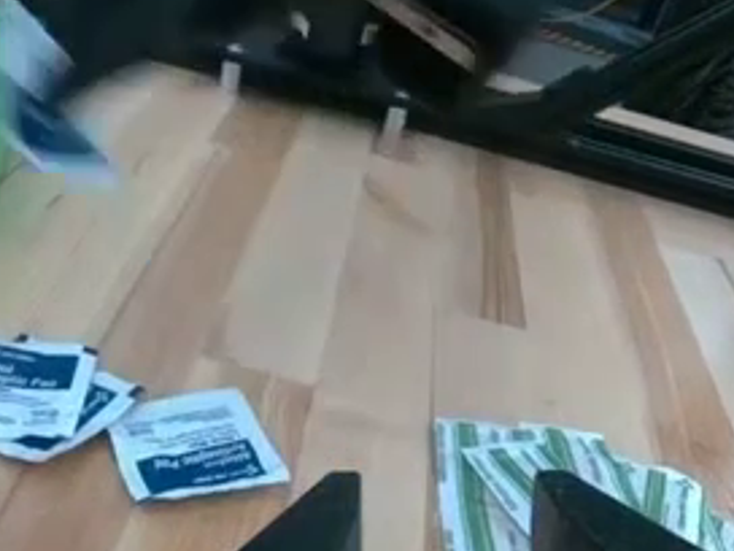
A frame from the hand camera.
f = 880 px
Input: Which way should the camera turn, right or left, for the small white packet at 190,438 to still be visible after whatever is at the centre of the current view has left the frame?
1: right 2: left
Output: 2
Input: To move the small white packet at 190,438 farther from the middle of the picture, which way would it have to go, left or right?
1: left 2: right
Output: 1
